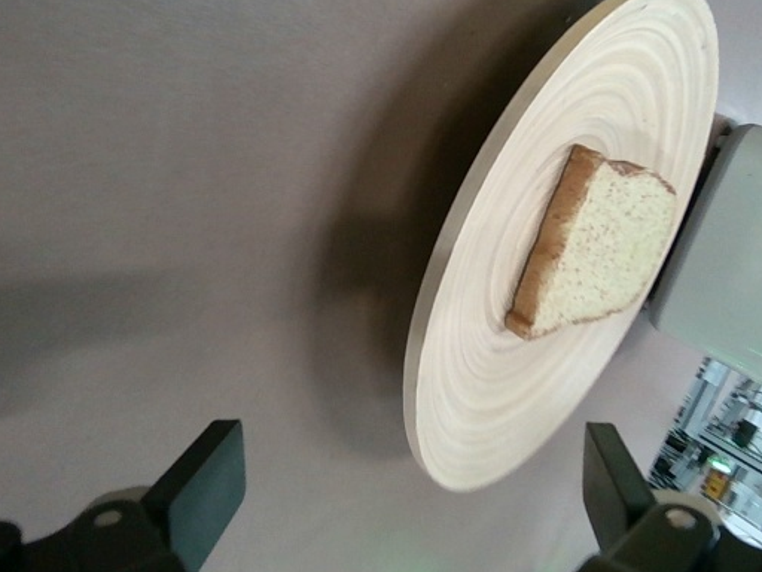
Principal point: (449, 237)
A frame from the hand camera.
How many mm is the slice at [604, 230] from the camera along each axis? The axes are x right, y up, z backward; give signed x, y, z.

(91, 4, -340)

